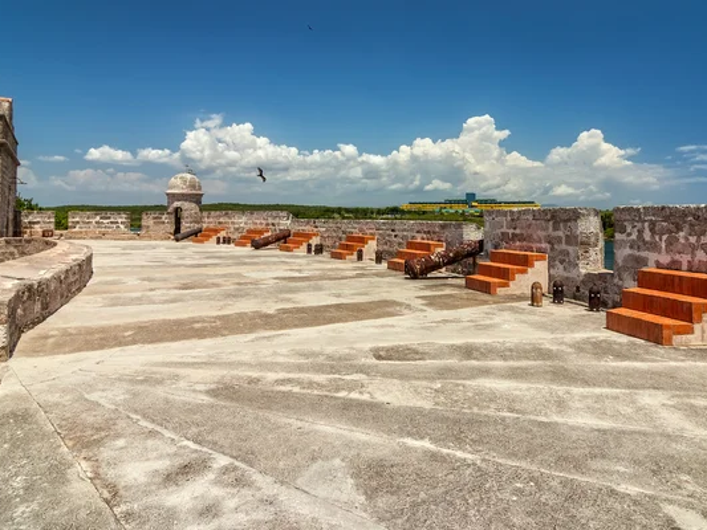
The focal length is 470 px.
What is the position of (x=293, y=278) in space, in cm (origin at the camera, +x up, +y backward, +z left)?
(-30, -1013, 127)

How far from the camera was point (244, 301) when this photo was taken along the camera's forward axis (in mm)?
7211

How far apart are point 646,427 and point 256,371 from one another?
2.73 meters

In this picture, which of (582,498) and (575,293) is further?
(575,293)

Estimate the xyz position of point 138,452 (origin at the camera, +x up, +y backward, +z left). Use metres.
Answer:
(-0.96, -2.42, 1.09)

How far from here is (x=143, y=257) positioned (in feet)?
48.4

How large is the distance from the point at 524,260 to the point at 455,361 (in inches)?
185

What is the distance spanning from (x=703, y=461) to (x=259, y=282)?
311 inches

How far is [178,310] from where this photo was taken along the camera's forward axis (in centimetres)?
639

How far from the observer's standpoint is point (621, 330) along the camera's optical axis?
17.5 ft

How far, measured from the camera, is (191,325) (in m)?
5.49

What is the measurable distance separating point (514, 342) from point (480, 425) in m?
2.18

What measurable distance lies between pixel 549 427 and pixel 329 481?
144 cm

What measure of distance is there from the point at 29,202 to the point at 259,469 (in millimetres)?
37494

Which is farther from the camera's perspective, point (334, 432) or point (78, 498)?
point (334, 432)

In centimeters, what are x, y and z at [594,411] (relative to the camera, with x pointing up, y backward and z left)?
(-96, -310, -159)

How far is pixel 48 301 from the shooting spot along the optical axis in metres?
5.72

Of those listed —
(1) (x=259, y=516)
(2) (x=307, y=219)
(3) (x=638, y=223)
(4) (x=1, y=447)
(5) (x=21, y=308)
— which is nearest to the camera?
(1) (x=259, y=516)

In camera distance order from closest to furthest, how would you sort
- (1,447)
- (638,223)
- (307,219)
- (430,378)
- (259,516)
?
(259,516) < (1,447) < (430,378) < (638,223) < (307,219)

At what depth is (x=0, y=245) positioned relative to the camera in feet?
52.5

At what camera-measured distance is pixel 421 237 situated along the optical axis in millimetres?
12589

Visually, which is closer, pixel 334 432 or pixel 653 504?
pixel 653 504

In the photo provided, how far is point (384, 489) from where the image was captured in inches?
84.1
